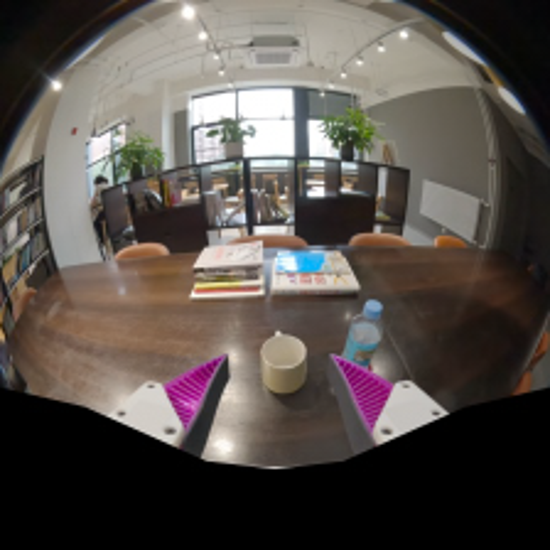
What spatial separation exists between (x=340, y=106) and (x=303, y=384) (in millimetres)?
7082

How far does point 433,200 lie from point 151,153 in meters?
4.28

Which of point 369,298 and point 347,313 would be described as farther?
point 369,298

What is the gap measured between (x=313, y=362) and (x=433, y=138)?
14.449ft

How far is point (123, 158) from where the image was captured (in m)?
1.36

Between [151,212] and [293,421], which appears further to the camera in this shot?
[151,212]

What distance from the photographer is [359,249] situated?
38.63 inches

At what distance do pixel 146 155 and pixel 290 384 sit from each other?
2.07 m

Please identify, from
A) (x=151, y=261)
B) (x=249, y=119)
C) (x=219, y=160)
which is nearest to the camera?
(x=151, y=261)

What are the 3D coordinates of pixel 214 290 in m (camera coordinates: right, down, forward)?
(-0.194, 0.053, 0.667)

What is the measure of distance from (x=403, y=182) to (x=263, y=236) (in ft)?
5.32

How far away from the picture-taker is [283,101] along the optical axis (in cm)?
460.2

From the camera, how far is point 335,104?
469.7cm

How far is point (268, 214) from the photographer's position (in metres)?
1.85

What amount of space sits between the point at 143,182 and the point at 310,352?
2.12m

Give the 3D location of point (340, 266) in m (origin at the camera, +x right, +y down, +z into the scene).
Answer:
(0.233, -0.029, 0.754)

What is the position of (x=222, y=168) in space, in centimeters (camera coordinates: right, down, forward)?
(-143.9, -285.9, 516.6)

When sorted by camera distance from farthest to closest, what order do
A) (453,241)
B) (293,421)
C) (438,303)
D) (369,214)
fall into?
(369,214) → (453,241) → (438,303) → (293,421)

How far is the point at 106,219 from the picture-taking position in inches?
64.94

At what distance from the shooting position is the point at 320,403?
351 mm

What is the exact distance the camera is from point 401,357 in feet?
1.39

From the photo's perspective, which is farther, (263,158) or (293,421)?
(263,158)

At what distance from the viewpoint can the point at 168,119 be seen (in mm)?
4187
